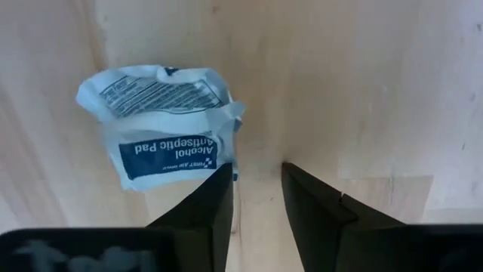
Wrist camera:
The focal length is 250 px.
Let's figure out how wide the crumpled alcohol pad packet seen at (162, 125) is. I need it in cm. Leave out the unit.
5.1
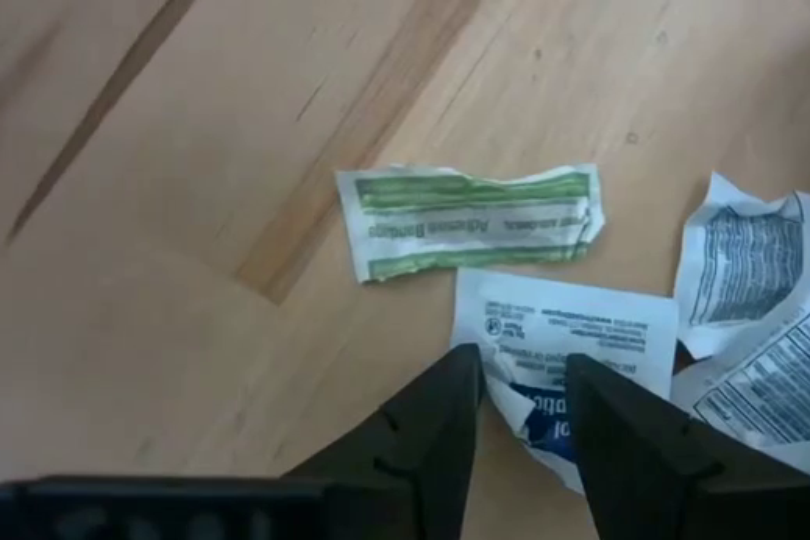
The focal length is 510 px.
Let's figure out how wide the green-striped packet seen at (470, 222) is. I need it in cm. Leave out the unit.
1.9
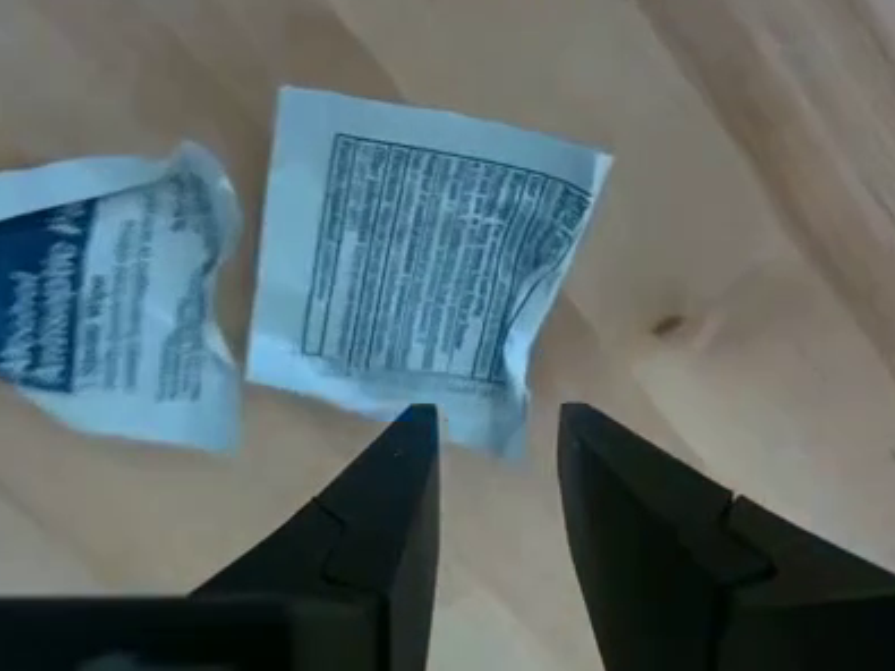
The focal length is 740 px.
Let's figure out how wide the grey-printed packet seen at (483, 404) is. I need it in cm. Leave out the unit.
4.4
